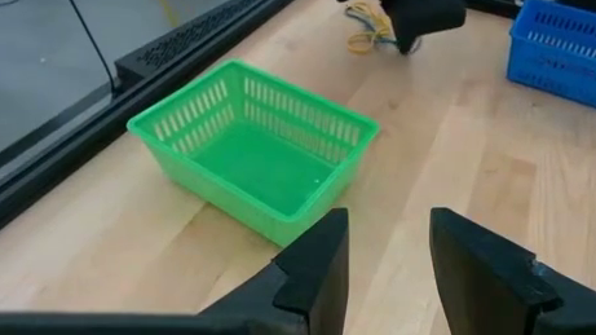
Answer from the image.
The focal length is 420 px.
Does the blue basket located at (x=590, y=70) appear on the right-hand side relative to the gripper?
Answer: yes
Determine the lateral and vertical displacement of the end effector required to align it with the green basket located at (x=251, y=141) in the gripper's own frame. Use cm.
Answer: 10.0 cm to the left; 5.6 cm down
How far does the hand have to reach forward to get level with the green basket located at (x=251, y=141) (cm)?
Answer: 25.9 cm
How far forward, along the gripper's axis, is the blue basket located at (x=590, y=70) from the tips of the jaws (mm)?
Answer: 329 mm
